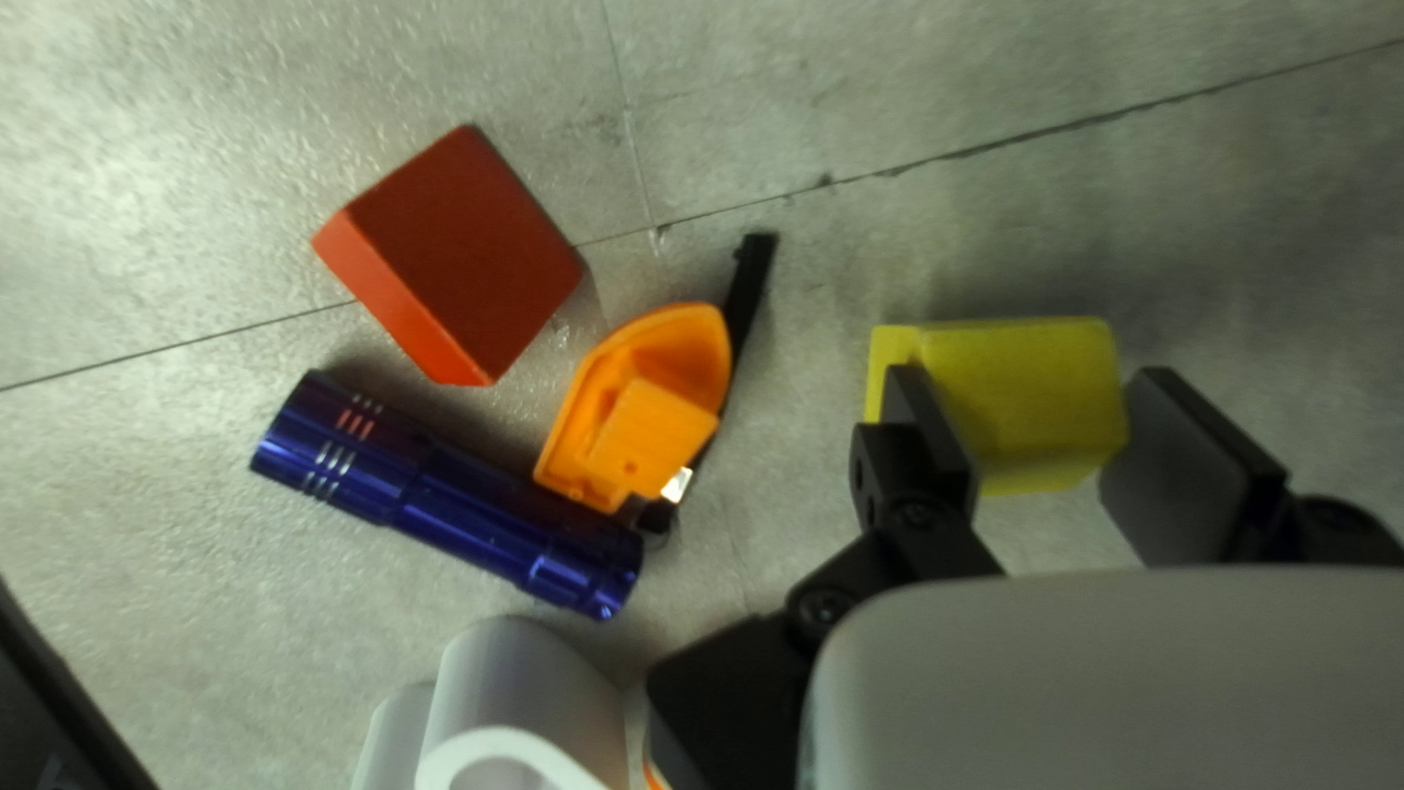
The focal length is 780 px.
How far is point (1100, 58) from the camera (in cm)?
17.6
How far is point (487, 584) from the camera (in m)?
0.206
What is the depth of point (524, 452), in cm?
19.3
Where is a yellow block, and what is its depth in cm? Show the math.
Location: (1023, 395)
Edges: (991, 320), (999, 495)
Apparent size = sqrt((999 - 991)^2 + (495 - 320)^2) = 175 px
Real size: about 3.6 cm
Depth = focal length * real size / apparent size = 780 * 3.6 / 175 = 16.0 cm
